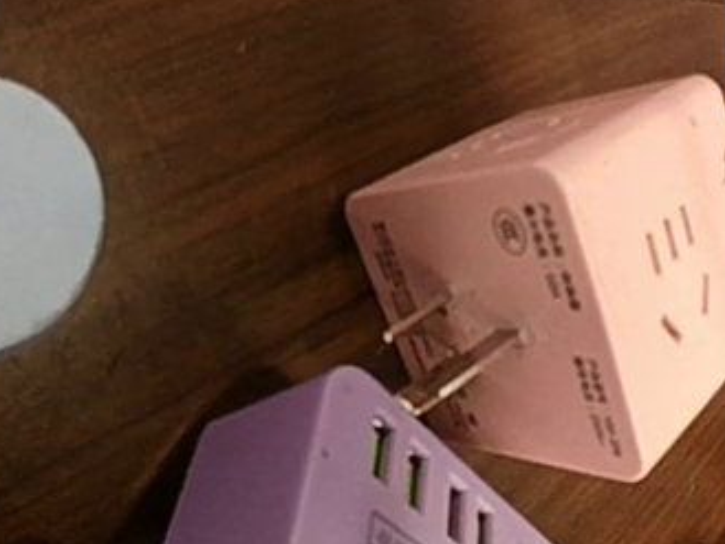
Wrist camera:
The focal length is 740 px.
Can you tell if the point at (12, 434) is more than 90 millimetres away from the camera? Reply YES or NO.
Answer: YES
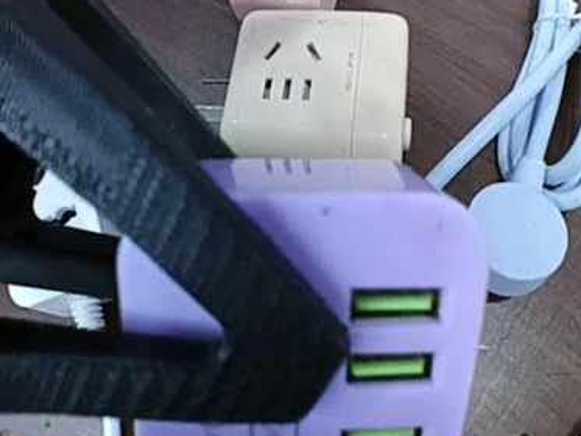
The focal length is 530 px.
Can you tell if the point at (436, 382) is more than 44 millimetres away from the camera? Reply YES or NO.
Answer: YES
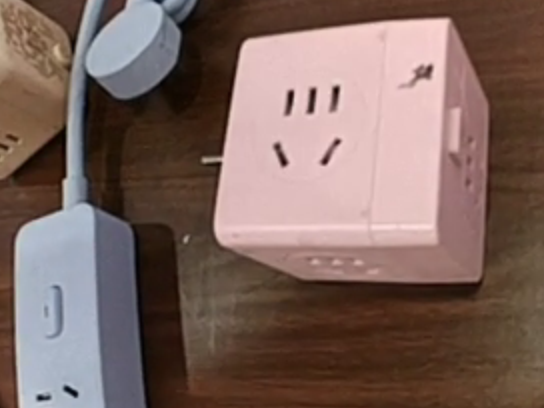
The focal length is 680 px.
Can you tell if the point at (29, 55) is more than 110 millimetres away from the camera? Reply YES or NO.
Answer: YES
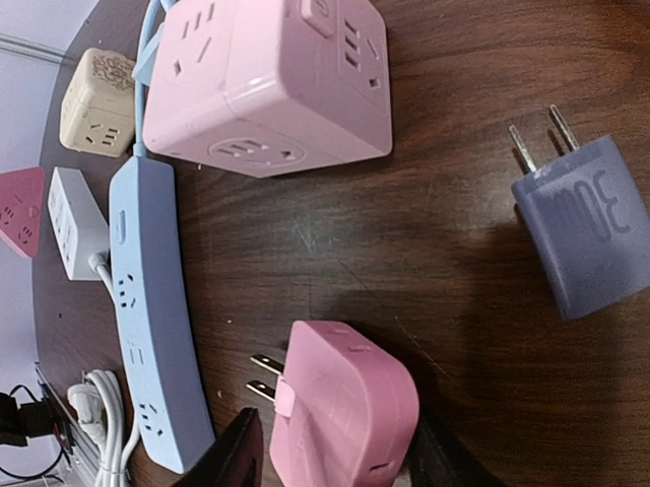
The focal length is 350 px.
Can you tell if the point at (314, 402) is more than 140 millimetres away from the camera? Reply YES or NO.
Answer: NO
